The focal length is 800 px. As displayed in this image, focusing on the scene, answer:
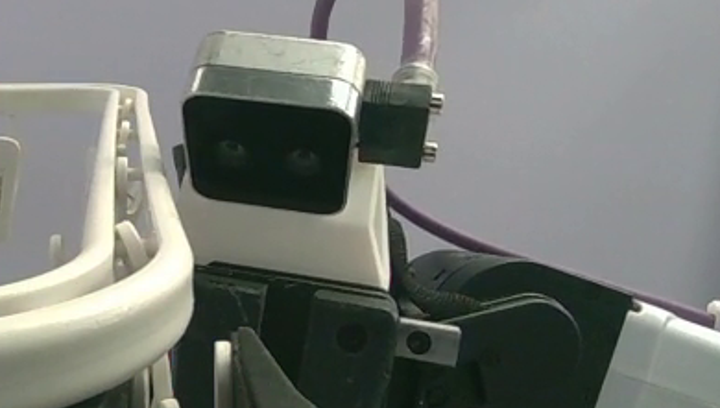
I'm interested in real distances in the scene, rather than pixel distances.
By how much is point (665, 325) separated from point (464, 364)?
0.278 ft

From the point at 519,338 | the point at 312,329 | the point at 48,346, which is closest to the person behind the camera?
the point at 48,346

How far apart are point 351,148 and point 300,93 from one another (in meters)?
0.019

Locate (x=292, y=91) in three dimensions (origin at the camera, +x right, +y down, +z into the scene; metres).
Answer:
(-0.017, -0.027, 0.192)

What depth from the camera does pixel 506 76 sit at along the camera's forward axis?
0.713 metres

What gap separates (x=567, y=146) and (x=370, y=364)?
1.860 feet

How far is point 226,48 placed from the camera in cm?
19.8

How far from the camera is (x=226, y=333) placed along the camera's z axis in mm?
196

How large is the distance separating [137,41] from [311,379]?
1.577ft

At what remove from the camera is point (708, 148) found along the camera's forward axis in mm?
769

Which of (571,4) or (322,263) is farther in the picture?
(571,4)

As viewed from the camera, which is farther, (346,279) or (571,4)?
(571,4)

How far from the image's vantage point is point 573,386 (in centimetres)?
30.5

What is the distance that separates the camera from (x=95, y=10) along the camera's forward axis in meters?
0.601

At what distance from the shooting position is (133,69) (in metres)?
0.609

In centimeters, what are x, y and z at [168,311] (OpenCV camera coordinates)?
(-2.7, 1.5, 10.7)

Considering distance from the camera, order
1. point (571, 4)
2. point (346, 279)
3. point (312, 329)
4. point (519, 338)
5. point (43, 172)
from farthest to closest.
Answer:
1. point (571, 4)
2. point (43, 172)
3. point (519, 338)
4. point (346, 279)
5. point (312, 329)

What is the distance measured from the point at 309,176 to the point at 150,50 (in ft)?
1.491

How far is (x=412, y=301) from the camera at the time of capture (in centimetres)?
28.1

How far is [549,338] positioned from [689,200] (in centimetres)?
51.8

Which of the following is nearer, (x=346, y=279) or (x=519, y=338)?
(x=346, y=279)

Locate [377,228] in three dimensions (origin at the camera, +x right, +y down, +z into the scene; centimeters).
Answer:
(0.4, 0.7, 22.2)

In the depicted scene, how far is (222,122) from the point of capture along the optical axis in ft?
0.633
